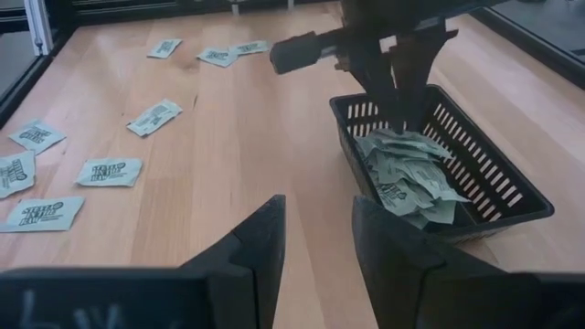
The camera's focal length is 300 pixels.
Comparing the surface at 130,79 and the surface at 343,184, the more distant object is the surface at 130,79.
By my estimate, the surface at 5,157 is thirty-two centimetres from the camera.
Seen from the camera, the surface at 345,164 lies at a depth of thirty centimetres.
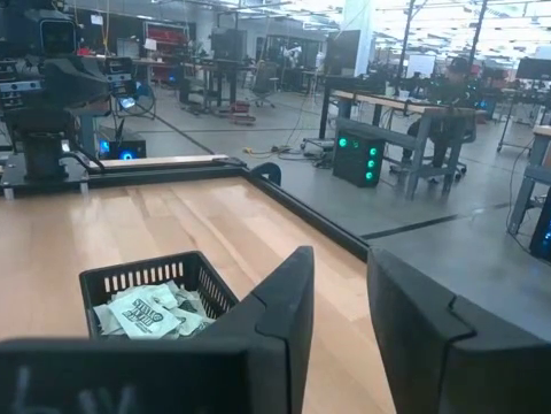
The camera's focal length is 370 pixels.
Comparing the surface at 77,70 and the surface at 543,228, the more distant object is the surface at 543,228.
By my estimate, the surface at 319,257 is fifty-one centimetres from the camera.
Seen from the camera, the surface at 240,185 lies at a depth of seventy-eight centimetres.
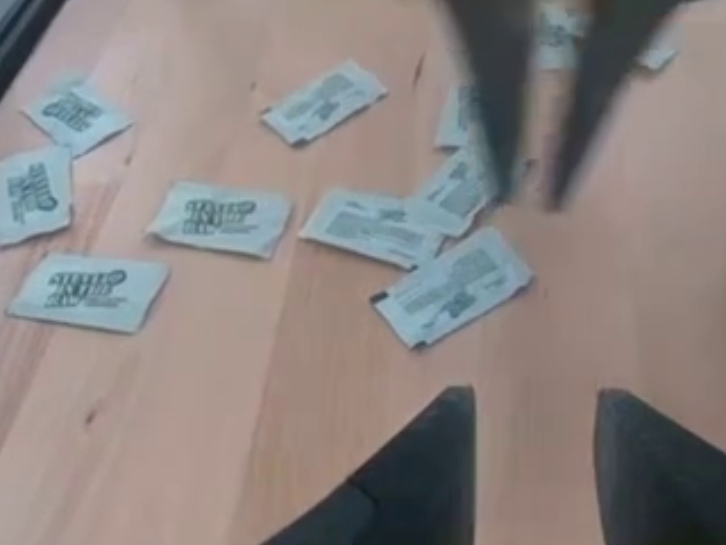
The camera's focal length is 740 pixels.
Comparing the surface at 491,62 and the surface at 516,294, the more distant object is the surface at 516,294.
By my estimate, the surface at 286,112 is thirty-nine centimetres from the camera.
Seen from the camera, the surface at 690,212 lies at a depth of thirty centimetres.
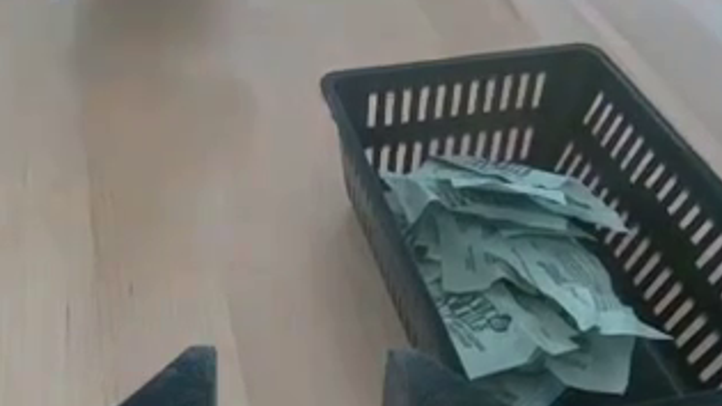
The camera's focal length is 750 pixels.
Comparing the surface at 413,8 and the surface at 642,368, the more distant object is the surface at 413,8.
By my estimate, the surface at 5,63 is thirty-six centimetres from the camera.
Seen from the camera, the surface at 250,299 lies at a depth of twenty-seven centimetres.
